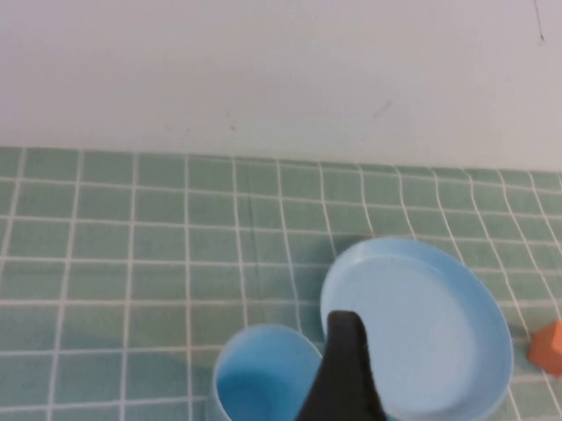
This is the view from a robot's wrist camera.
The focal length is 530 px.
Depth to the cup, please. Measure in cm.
40.9

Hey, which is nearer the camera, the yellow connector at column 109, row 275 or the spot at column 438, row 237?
not in the image

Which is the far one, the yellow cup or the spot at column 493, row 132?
not in this picture

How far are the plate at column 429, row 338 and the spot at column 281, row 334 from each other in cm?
19.6

